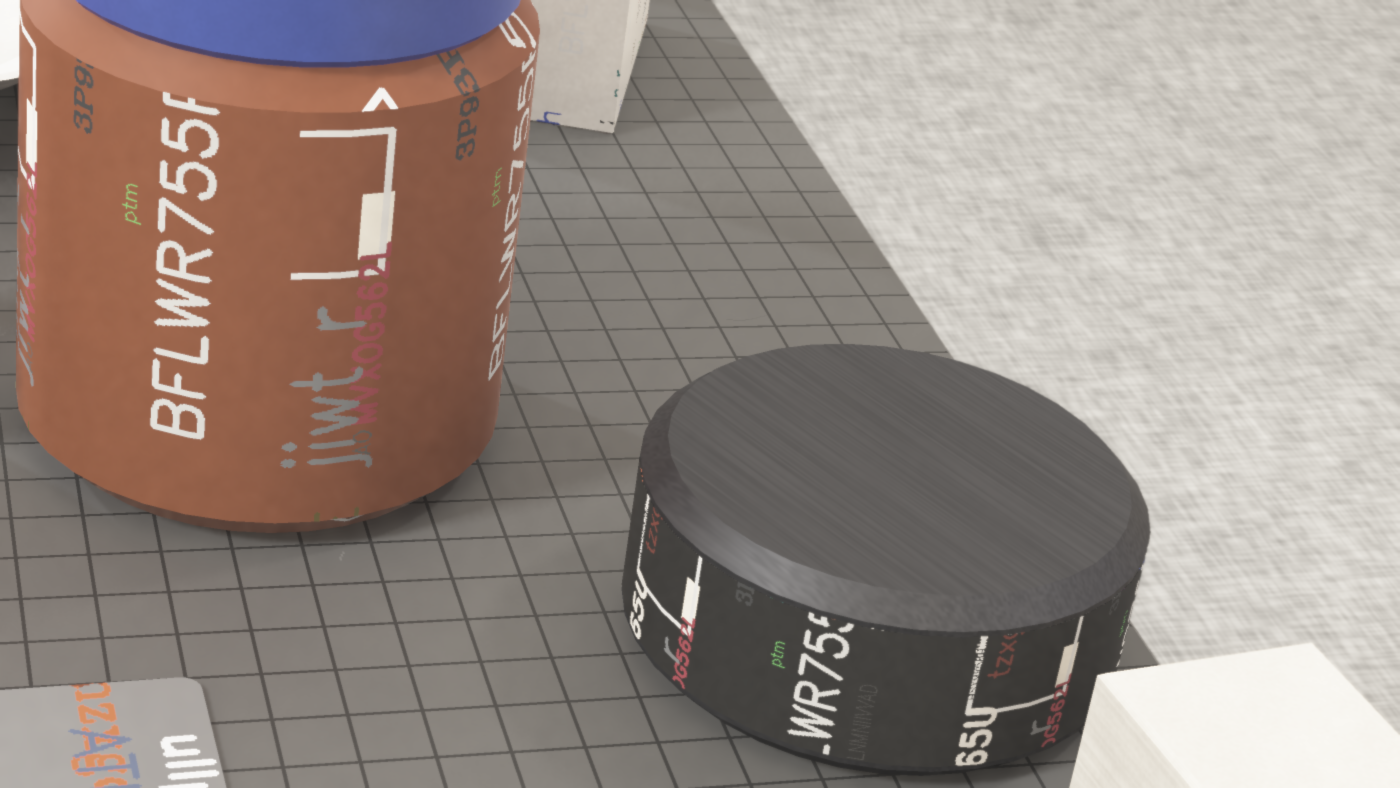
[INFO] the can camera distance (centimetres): 43.5
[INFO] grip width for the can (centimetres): 8.2
